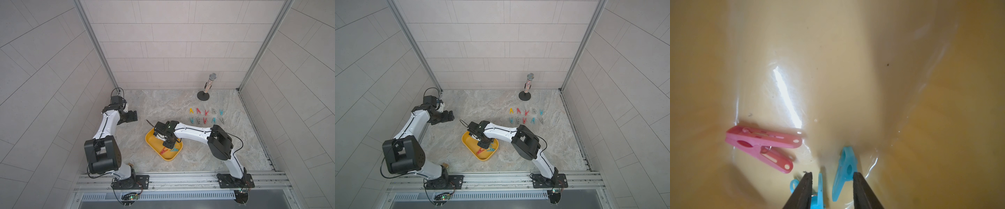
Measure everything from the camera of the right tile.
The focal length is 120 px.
Compute the left/right, up/down and forward/back components of the move to the red clothespin @ [760, 146], in the hand frame. I need it in millimeters. No need to be exact. Return JSON. Positive means right and up and forward. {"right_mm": -59, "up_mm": 20, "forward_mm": 10}
